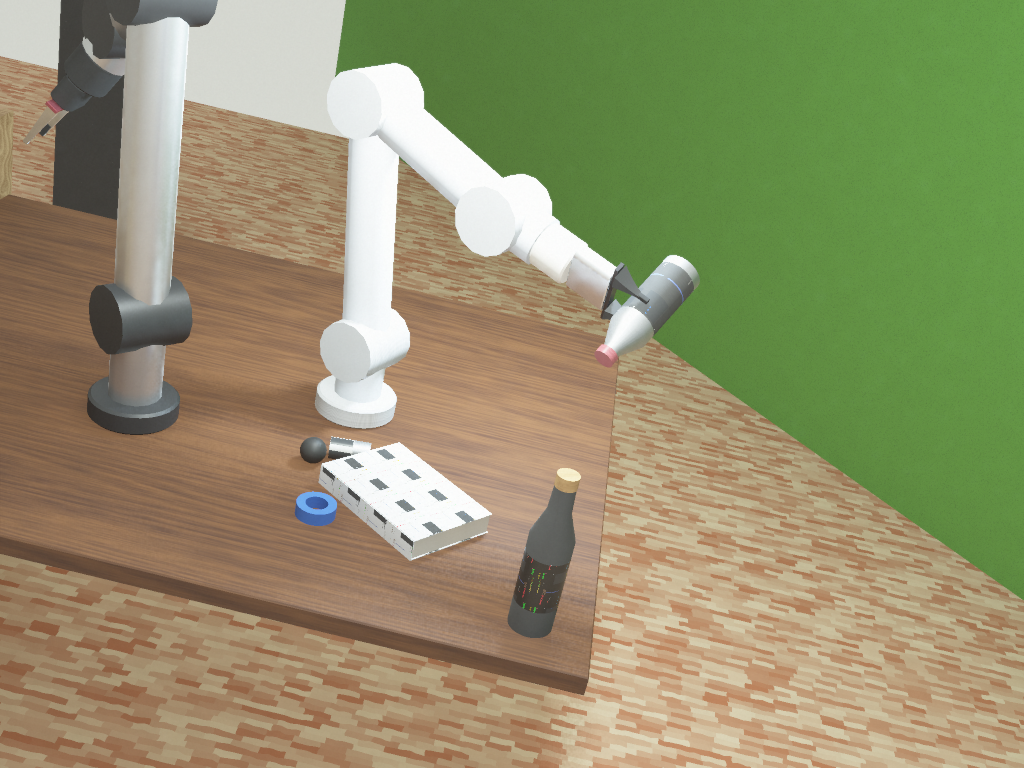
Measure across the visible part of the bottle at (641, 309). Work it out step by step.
Physical size ~ 5.7 cm
Opposite edges: (629, 299), (660, 327)
Size in pixels = sqrt((660 - 629)**2 + (327 - 299)**2) = 42 px
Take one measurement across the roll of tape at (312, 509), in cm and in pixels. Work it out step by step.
Physical size ~ 5.6 cm
Opposite edges: (295, 509), (336, 509)
Size in pixels = 336 - 295 = 41 px
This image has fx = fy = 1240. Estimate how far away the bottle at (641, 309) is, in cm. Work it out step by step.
Distance from the camera = focal length * physical size / size in pixels = 1240 * 5.7 / 42 = 168.3 cm
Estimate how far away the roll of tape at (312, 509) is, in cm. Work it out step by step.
Distance from the camera = focal length * physical size / size in pixels = 1240 * 5.6 / 41 = 169.4 cm
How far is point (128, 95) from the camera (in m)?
1.638
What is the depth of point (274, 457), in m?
1.850
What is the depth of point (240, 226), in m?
4.874
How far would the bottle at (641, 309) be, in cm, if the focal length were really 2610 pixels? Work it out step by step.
Distance from the camera = focal length * physical size / size in pixels = 2610 * 5.7 / 42 = 354.2 cm
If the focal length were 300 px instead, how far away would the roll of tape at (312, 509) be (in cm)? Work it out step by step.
Distance from the camera = focal length * physical size / size in pixels = 300 * 5.6 / 41 = 41.0 cm
